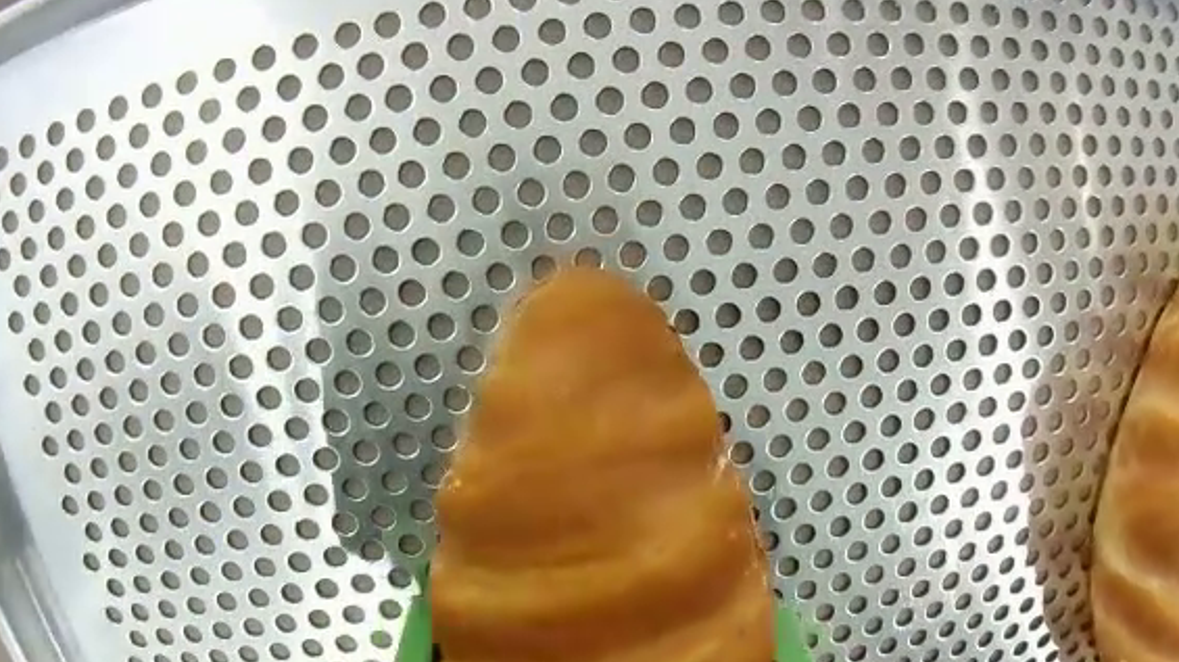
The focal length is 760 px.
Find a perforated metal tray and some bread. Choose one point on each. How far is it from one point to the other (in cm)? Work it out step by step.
Perforated metal tray: pixel (912, 163), depth ≈ 13.4 cm
Bread: pixel (602, 587), depth ≈ 11.3 cm
Difference in the image plane ≈ 9.7 cm
Depth difference = 13.4 - 11.3 = 2.1 cm
Straight-line distance = √(difference in the image plane² + depth difference²) = √(9.7² + 2.1²) = 9.9 cm
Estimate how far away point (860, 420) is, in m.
0.149
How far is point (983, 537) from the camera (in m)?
0.161
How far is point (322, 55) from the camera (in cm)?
11.8
